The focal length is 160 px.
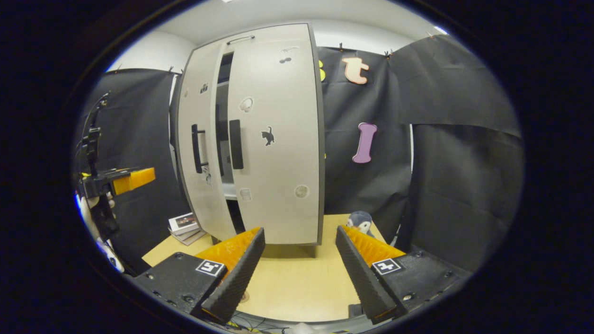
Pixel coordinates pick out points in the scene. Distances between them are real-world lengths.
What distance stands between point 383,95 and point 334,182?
2.519 ft

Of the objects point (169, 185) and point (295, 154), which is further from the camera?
point (169, 185)

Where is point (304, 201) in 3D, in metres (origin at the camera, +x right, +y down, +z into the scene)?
(0.021, 0.117, 0.436)

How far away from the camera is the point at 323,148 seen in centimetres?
40.7

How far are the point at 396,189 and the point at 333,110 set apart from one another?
0.751 m

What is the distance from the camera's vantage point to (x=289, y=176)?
1.353 ft

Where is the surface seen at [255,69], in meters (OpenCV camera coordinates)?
(-0.117, -0.315, 0.336)

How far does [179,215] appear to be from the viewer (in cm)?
91.2

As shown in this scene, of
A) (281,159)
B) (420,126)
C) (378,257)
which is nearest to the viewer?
(378,257)

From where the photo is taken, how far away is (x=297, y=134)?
388 millimetres

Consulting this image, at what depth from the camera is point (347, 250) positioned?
0.335ft

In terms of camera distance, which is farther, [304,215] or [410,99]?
[410,99]

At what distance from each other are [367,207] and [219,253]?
3.533ft

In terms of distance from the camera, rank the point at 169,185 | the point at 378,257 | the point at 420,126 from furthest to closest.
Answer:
the point at 169,185, the point at 420,126, the point at 378,257

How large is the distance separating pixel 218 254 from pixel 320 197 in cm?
37.8

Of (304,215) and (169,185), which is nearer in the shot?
(304,215)

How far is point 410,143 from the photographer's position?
0.828m

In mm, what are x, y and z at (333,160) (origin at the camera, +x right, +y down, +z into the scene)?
(225, -45, 915)

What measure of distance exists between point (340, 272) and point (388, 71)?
1.426 metres

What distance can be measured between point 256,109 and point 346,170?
73.0 cm

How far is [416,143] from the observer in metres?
0.734

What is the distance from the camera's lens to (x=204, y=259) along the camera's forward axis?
7.1 cm

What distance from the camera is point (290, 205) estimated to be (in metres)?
0.434
